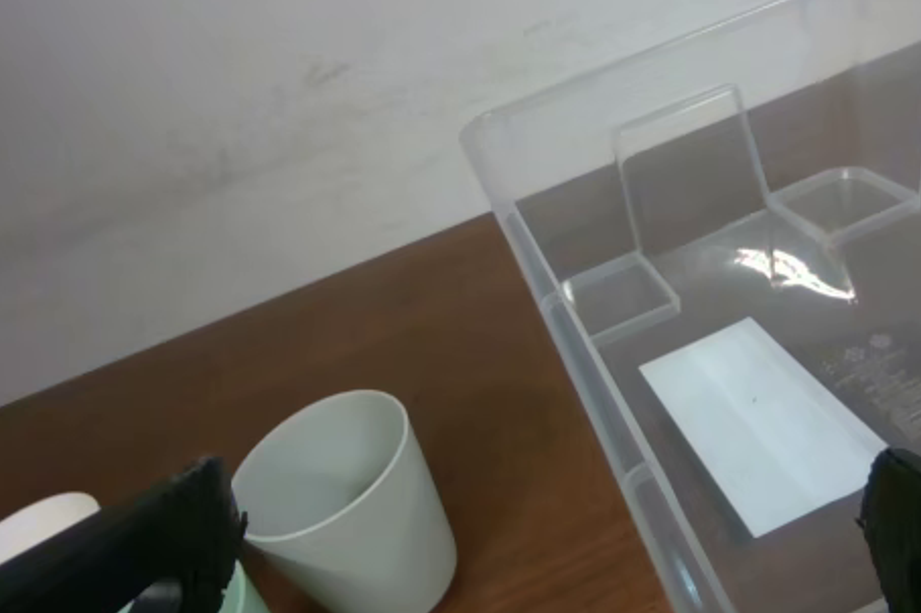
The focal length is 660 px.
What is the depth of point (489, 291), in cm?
51.2
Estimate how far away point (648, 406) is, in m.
0.351
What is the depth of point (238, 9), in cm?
52.1
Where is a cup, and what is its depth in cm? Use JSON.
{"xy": [333, 486], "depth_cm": 30.9}
